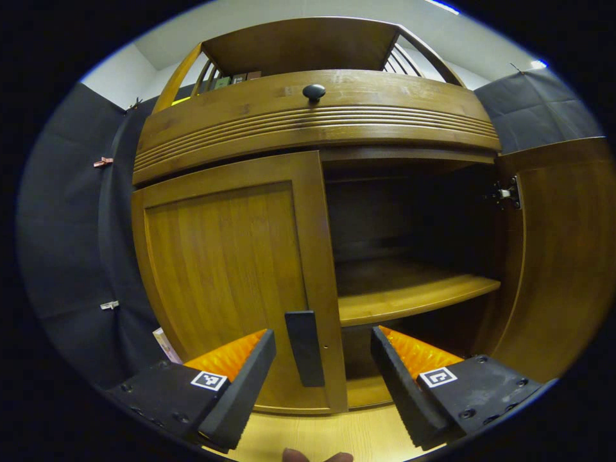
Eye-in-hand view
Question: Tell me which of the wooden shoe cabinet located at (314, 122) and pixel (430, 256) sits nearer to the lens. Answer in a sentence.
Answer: Comparing the wooden shoe cabinet located at (314, 122) and pixel (430, 256), the smaller distance from the camera belongs to the wooden shoe cabinet located at (314, 122).

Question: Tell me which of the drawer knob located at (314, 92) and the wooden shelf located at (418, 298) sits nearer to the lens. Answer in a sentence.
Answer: Comparing the drawer knob located at (314, 92) and the wooden shelf located at (418, 298), the smaller distance from the camera belongs to the drawer knob.

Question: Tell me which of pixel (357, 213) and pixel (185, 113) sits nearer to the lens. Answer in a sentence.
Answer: Comparing pixel (357, 213) and pixel (185, 113), the smaller distance from the camera belongs to pixel (185, 113).

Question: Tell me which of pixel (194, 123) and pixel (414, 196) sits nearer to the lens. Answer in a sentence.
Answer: Comparing pixel (194, 123) and pixel (414, 196), the smaller distance from the camera belongs to pixel (194, 123).

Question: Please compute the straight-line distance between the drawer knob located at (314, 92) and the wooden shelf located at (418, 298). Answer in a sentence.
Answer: From the drawer knob located at (314, 92) to the wooden shelf located at (418, 298) it is 34.4 centimeters.

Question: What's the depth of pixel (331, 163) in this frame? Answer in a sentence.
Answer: The camera's distance to pixel (331, 163) comes out to 25.4 centimeters.

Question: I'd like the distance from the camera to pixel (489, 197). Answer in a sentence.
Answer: Along the camera's viewing axis, pixel (489, 197) is 22.7 centimeters out.

